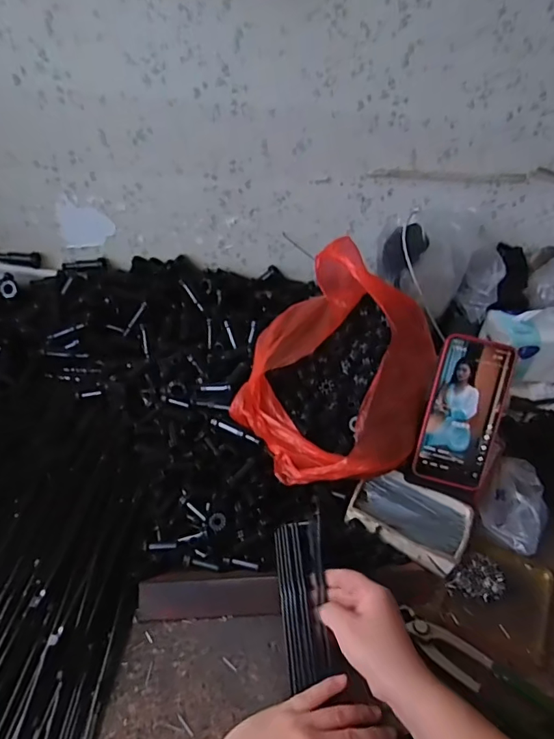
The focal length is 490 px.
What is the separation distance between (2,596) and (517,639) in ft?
1.638

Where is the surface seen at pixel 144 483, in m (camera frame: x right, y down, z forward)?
(-0.146, 0.129, 0.539)

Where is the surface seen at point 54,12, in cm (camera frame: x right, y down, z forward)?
(-26.0, -41.4, 61.1)

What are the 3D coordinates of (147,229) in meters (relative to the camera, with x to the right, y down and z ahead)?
(-0.202, -0.215, 0.790)

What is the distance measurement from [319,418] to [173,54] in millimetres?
490

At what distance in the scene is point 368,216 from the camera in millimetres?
826

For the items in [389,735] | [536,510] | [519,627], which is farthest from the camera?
[536,510]

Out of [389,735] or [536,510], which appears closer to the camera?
[389,735]

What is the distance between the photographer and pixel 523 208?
856 millimetres

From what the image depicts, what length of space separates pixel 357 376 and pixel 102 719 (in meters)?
0.434

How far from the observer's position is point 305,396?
0.610 m

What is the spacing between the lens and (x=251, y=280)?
848mm

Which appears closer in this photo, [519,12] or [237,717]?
[237,717]

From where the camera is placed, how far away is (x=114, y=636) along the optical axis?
43.6cm

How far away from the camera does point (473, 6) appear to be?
2.172 ft

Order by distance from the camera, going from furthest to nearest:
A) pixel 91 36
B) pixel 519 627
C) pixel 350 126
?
pixel 350 126
pixel 91 36
pixel 519 627

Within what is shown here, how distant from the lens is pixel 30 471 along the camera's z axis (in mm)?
523

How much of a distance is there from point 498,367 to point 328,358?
0.640 feet

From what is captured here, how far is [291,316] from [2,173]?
459 mm

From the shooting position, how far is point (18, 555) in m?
0.460

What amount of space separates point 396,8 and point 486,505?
0.622 m

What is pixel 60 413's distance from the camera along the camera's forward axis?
592 millimetres

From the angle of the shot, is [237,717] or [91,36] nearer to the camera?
[237,717]
